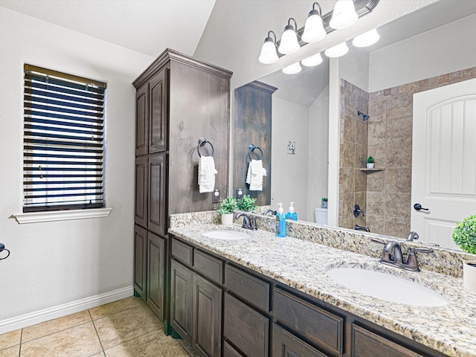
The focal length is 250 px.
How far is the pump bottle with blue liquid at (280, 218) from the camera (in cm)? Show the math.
Edges: (281, 202), (281, 237)
True size ≈ 24.2 cm
Apparent size = 237 - 202 = 35 px
Distance from the camera = focal length * true size / apparent size = 250 * 24.2 / 35 = 172.9 cm
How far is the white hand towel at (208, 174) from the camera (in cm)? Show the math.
Edges: (208, 156), (206, 192)
True size ≈ 30.5 cm
Apparent size = sqrt((208 - 206)^2 + (192 - 156)^2) = 36 px
Distance from the camera = focal length * true size / apparent size = 250 * 30.5 / 36 = 211.8 cm
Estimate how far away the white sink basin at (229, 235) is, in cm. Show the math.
Edges: (202, 235), (250, 235)
True size ≈ 37.1 cm
Apparent size = 250 - 202 = 48 px
Distance from the camera = focal length * true size / apparent size = 250 * 37.1 / 48 = 193.2 cm
